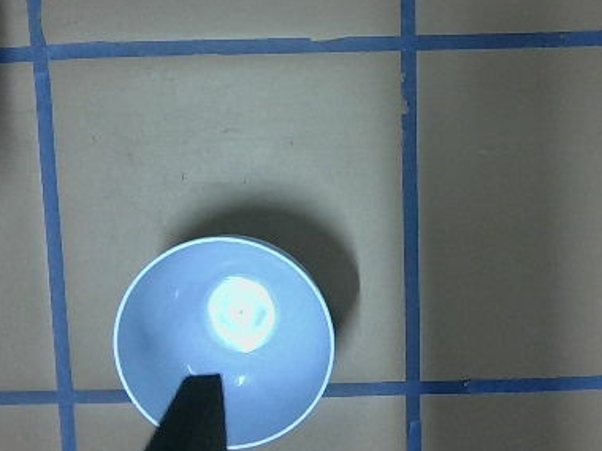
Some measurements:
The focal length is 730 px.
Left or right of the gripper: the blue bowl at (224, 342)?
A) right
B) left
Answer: B) left
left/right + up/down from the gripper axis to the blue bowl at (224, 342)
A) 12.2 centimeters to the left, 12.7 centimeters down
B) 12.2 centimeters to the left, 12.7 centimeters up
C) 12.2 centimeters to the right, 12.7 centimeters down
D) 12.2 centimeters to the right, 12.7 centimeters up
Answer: A) 12.2 centimeters to the left, 12.7 centimeters down
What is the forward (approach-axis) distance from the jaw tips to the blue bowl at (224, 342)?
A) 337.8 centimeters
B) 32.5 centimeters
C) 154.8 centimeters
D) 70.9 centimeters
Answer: B) 32.5 centimeters
